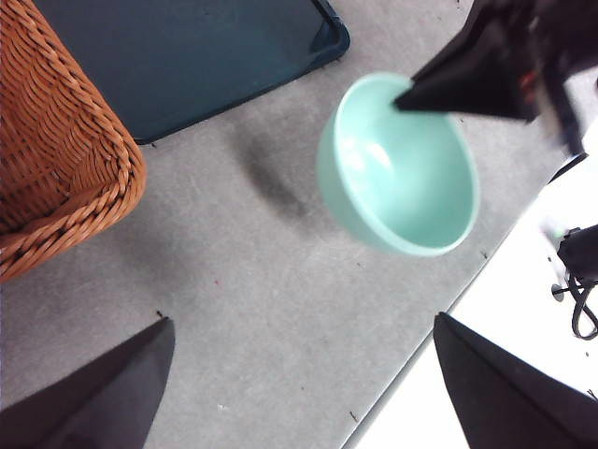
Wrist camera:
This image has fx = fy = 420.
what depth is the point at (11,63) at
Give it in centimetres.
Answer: 24.8cm.
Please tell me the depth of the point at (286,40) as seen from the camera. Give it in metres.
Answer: 0.400m.
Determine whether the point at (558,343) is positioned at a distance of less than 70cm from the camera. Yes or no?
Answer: Yes.
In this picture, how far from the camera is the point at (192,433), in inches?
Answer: 10.4in.
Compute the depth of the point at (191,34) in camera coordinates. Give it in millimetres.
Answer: 353mm.
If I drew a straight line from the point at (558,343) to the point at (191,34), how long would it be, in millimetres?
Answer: 462mm.
